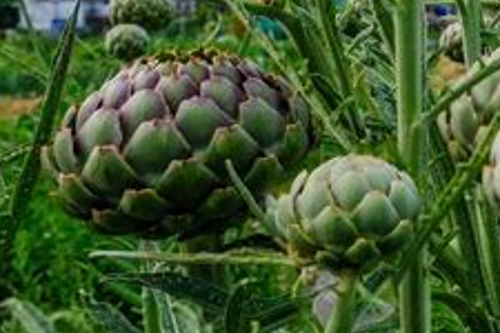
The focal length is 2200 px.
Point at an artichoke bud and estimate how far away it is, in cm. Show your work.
Pixel: (176, 145)
Endpoints: (54, 178), (307, 107)
Size in pixels = sqrt((307 - 54)^2 + (178 - 107)^2) = 263 px
Physical size ≈ 13.7 cm
Distance from the camera = focal length * physical size / size in pixels = 2200 * 13.7 / 263 = 114.6 cm
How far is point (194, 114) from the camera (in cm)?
114.2
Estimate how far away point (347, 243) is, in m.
1.01
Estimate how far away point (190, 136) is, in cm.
114.3
